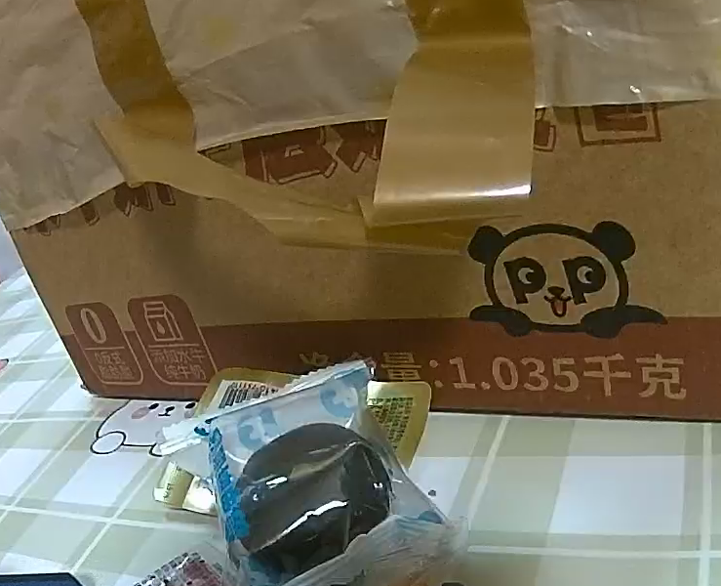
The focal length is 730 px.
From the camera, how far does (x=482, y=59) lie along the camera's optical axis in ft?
0.530

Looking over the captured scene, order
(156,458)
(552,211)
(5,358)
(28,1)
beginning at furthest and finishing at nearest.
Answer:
1. (5,358)
2. (156,458)
3. (28,1)
4. (552,211)

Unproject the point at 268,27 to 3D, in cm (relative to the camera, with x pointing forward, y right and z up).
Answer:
(19.1, -2.5, 7.4)

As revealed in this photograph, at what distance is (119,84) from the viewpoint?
22.4 cm

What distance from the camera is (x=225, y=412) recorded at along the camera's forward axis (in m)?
0.190

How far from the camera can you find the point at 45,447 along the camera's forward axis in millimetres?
308

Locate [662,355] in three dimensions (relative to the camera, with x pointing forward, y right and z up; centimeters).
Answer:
(18.8, 8.3, -1.5)

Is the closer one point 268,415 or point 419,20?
point 419,20

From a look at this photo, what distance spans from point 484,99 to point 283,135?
8.1cm

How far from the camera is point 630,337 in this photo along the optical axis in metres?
0.191

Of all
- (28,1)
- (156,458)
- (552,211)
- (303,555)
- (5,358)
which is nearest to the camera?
(303,555)

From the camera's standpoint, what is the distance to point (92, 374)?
12.72 inches

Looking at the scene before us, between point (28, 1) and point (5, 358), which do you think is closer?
point (28, 1)

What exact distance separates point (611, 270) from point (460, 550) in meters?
0.084

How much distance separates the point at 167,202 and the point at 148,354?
0.252 ft

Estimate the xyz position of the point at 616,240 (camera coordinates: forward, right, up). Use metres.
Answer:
(0.180, 0.065, 0.015)

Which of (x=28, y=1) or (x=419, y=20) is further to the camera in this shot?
(x=28, y=1)

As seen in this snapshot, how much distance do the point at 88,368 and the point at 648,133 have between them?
0.858 feet

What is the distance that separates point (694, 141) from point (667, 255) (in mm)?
32

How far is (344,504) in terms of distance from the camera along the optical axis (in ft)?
0.525

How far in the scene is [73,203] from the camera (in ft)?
0.862

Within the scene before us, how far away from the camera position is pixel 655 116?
0.160m

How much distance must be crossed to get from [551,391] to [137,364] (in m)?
0.177
